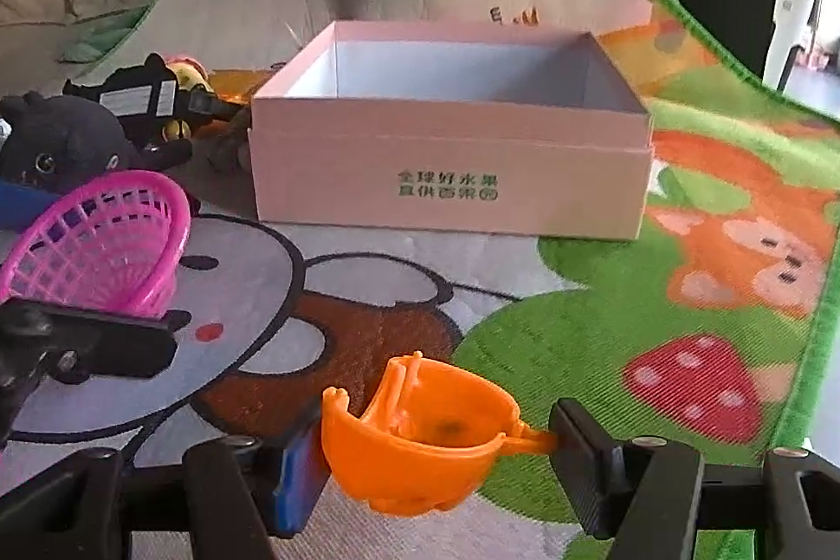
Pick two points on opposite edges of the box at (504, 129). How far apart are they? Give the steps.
True span ≈ 19.6 cm
Edge pixels: (252, 117), (649, 136)
Span in pixels = √((649 − 252)² + (136 − 117)²) = 397 px
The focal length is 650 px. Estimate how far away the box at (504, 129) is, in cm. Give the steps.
Distance = focal length × true span / span in pixels = 650 × 19.6 / 397 = 32.1 cm
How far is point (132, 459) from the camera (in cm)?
19.6
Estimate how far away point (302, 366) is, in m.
0.243
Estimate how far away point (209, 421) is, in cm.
21.4
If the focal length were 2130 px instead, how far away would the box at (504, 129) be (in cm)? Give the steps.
Distance = focal length × true span / span in pixels = 2130 × 19.6 / 397 = 105.2 cm
